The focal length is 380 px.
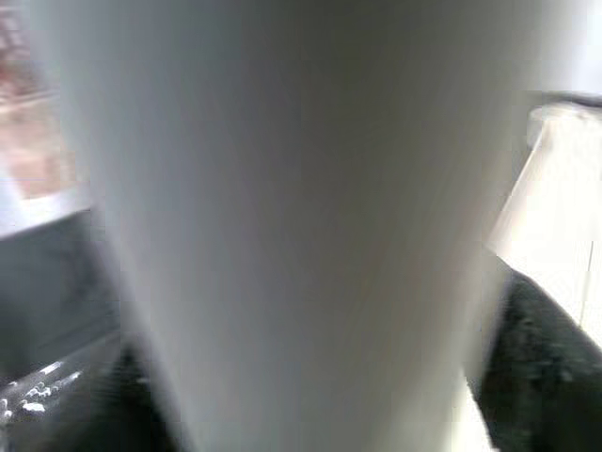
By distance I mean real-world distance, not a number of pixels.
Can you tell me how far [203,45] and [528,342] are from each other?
0.210 ft

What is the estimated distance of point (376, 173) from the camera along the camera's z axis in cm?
4.8

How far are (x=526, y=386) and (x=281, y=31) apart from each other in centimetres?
6.3

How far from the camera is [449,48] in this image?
0.044 m

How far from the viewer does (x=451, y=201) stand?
0.053 m

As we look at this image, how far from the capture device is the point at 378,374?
6.1 centimetres

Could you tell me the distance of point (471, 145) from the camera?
5.1 cm

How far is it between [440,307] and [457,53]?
0.037m

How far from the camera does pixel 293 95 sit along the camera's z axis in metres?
0.045

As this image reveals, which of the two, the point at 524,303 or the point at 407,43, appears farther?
the point at 524,303

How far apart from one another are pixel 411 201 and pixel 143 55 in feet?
0.124

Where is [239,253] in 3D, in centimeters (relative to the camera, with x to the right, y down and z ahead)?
(-0.8, 0.4, 5.2)

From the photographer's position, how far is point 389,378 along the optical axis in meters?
0.062

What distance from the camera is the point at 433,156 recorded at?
0.161 feet

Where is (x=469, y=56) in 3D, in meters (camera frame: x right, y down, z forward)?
(0.020, -0.020, 0.046)

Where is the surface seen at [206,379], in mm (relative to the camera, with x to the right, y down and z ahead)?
(-15, 26, 62)

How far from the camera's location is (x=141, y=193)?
0.165 ft
